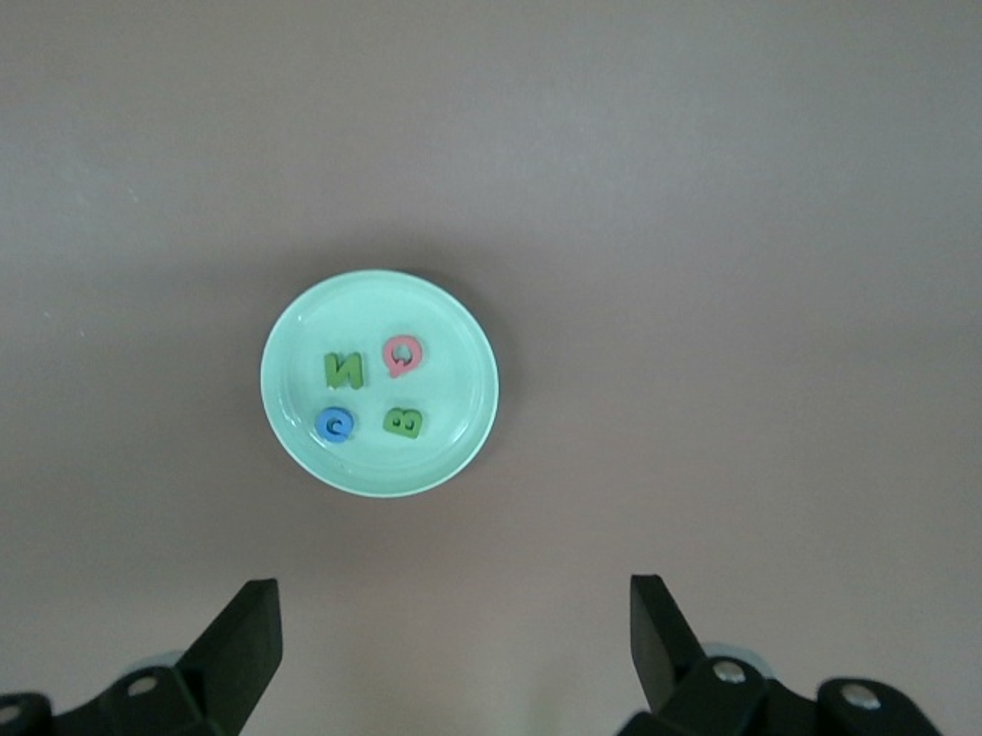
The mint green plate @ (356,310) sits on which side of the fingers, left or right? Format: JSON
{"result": "left"}
